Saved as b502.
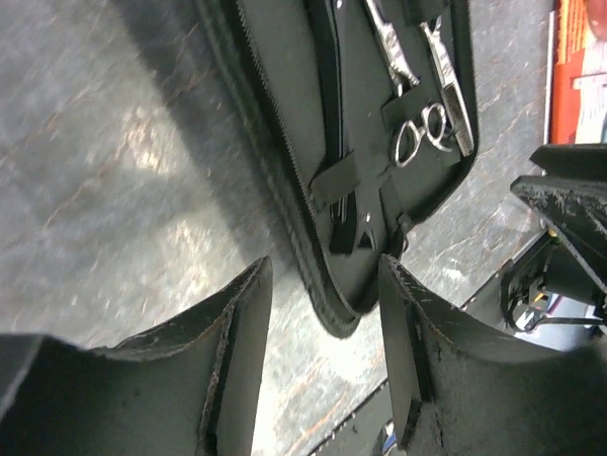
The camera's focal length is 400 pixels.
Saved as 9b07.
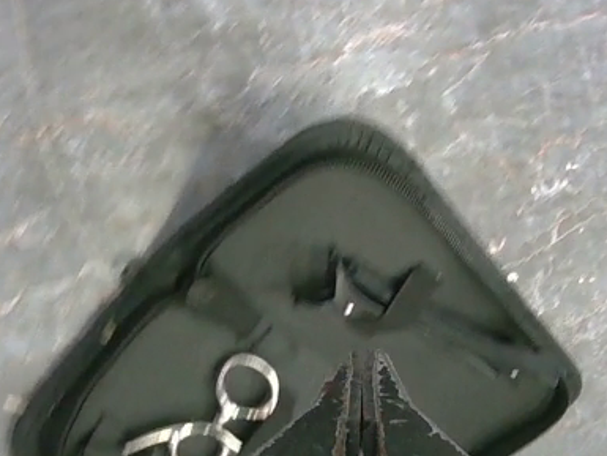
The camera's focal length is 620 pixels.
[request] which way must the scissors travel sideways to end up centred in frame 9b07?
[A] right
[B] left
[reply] A
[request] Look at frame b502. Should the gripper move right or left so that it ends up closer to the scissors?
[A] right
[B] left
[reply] A
